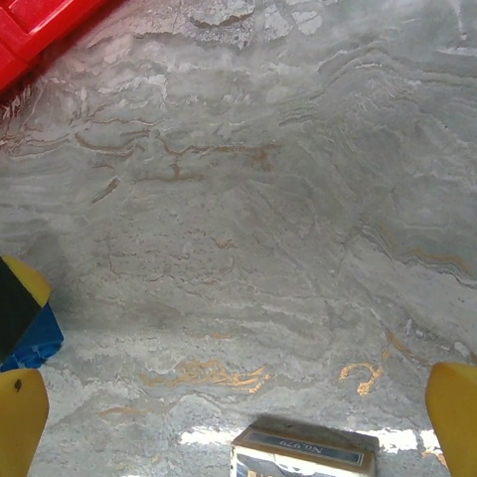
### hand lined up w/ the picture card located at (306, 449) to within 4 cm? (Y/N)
N

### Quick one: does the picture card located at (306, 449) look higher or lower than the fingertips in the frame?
The picture card located at (306, 449) is lower in the frame.

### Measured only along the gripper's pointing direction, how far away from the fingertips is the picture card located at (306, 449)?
To be level with the picture card located at (306, 449), the gripper must still advance 4.1 cm.

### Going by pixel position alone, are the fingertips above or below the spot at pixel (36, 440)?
In the photo, the fingertips are above the spot at pixel (36, 440).

